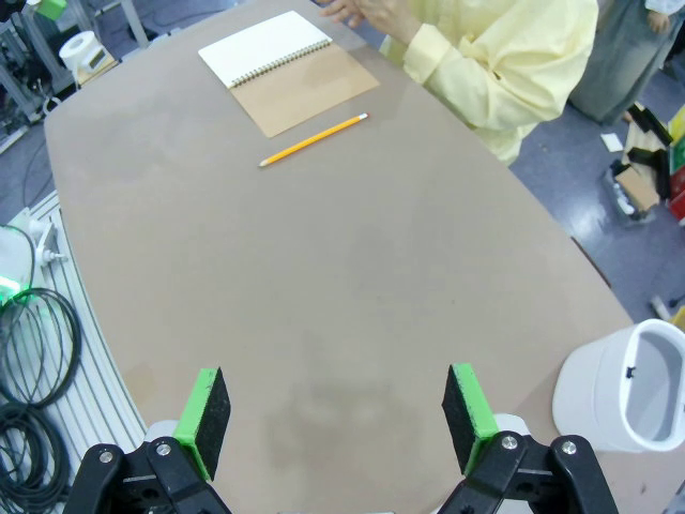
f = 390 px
Q: What is the distance between the camera and the spot at pixel 130,412?
A: 0.509 m
Q: Can you measure the spot at pixel 130,412 to the spot at pixel 161,205?
A: 0.321 m
Q: How much farther from the viewer is the spot at pixel 408,192 than the spot at pixel 567,449?
A: 0.428 m
Q: Depth estimate for the spot at pixel 43,174, please.
A: 1.560 m
Q: Tell which is farther away: the spot at pixel 127,336 or the spot at pixel 161,205.
A: the spot at pixel 161,205
